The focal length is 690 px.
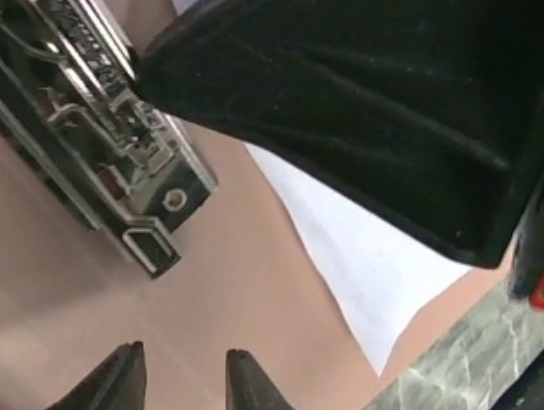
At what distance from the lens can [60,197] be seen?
149mm

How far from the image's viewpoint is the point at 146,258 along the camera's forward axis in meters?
0.164

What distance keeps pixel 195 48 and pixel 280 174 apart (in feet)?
0.193

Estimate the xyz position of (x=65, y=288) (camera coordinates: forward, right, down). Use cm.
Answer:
(15.8, -4.9, 2.0)

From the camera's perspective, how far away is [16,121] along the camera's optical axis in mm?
137

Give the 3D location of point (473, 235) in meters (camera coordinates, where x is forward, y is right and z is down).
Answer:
(0.119, 0.034, 0.005)

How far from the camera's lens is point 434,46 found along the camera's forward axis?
0.347 ft

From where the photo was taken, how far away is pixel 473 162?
0.112m

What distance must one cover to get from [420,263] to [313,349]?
4.4 cm

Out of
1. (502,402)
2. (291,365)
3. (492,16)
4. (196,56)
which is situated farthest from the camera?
(502,402)

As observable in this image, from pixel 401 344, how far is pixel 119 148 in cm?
12.9

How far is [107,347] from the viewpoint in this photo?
0.170 metres

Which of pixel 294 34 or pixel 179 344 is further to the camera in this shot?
pixel 179 344

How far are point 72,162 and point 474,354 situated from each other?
17.9cm

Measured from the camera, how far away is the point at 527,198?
108 mm

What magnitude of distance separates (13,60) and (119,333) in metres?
0.072

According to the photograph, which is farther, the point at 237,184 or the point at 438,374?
the point at 438,374

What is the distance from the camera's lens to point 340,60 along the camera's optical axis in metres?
0.115

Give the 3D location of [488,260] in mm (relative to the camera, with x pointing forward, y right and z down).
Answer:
(120, 37, 10)

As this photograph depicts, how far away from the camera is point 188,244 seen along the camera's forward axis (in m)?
0.172

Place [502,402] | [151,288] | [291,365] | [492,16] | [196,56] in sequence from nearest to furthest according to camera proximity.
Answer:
[492,16]
[196,56]
[151,288]
[291,365]
[502,402]

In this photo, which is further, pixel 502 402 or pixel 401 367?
pixel 502 402

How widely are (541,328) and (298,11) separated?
21.3cm
